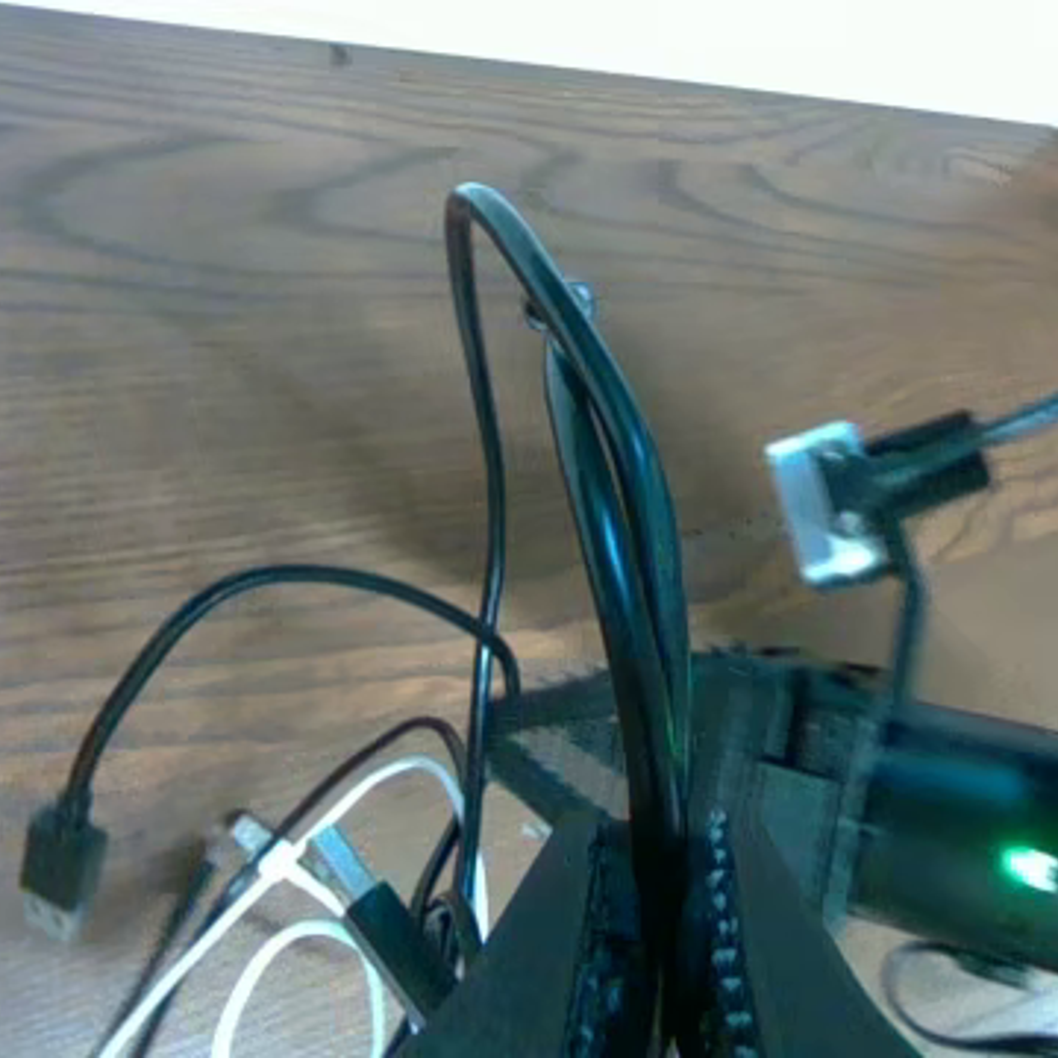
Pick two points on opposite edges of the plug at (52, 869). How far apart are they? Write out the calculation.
Physical size ≈ 2.4 cm
Endpoints: (25, 860), (95, 884)
Size in pixels = √((95 − 25)² + (884 − 860)²) = 74 px
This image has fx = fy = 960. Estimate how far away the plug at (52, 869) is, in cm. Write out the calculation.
Depth = focal length × physical size / size in pixels = 960 × 2.4 / 74 = 31.1 cm
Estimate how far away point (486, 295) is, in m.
0.496
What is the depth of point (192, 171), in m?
0.437
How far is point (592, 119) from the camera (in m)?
0.573
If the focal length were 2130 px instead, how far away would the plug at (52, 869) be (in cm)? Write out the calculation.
Depth = focal length × physical size / size in pixels = 2130 × 2.4 / 74 = 69.1 cm
